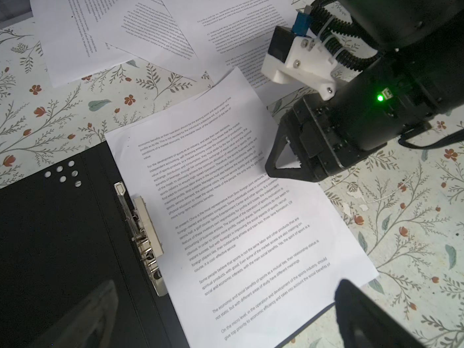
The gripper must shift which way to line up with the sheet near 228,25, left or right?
Right
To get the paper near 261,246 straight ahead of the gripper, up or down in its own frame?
Down
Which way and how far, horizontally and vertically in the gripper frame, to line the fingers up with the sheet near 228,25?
0.011 metres to the right / 0.121 metres up
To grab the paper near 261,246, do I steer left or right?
Right
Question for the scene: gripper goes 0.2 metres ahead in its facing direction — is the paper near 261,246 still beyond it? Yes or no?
No
